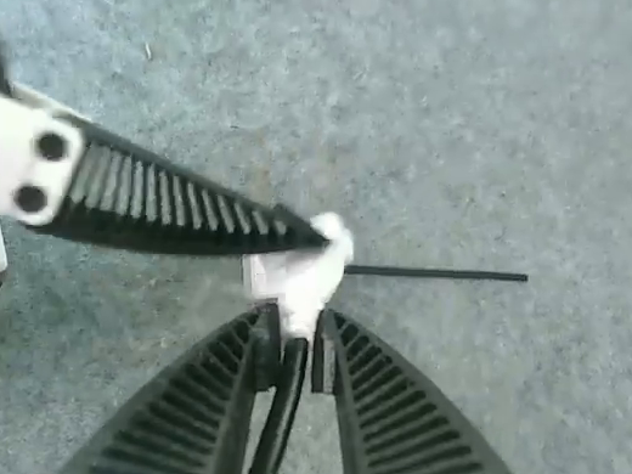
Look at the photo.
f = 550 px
**Tell me the distance from the viewpoint to the point at (x=601, y=356). Round it.**
37 centimetres

**Guess how far the point at (x=478, y=52) is from the lens. Round it.**
39 centimetres

**Which would the camera see as farther away: the point at (x=71, y=385) or the point at (x=480, y=147)?**
The point at (x=480, y=147)

**The point at (x=190, y=12) is how far from the camera? Round it.**
34 centimetres

